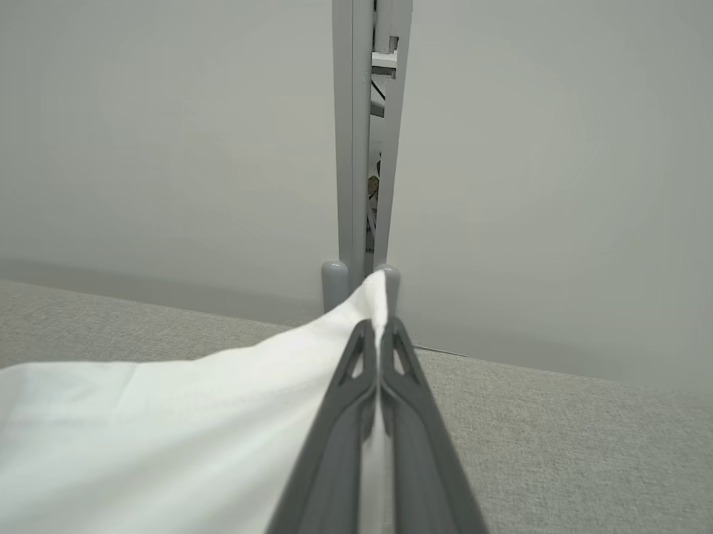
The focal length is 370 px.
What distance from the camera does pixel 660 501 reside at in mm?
204

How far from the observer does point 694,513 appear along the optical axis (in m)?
0.200

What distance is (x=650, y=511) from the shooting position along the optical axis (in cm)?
19.9

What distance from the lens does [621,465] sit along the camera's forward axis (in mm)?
221

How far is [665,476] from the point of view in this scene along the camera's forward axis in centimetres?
21.7

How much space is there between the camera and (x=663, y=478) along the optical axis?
0.216 m

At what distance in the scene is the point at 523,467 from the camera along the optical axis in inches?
8.39

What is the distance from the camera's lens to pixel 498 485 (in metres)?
0.204

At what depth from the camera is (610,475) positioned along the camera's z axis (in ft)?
0.705
